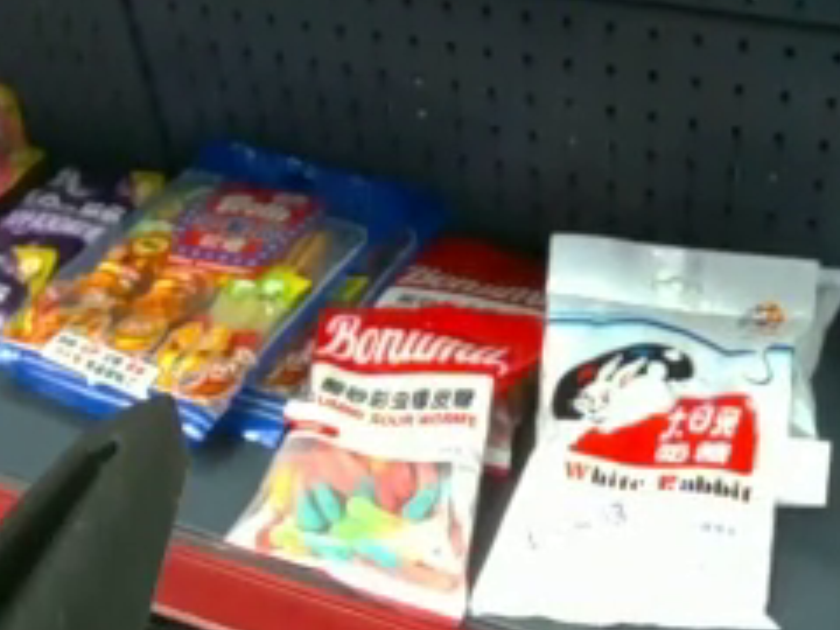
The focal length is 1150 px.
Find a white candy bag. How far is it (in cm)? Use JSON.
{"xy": [621, 530], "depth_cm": 53.6}
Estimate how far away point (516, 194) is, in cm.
72.3
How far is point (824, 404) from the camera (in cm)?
63.2
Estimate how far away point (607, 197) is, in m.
0.701
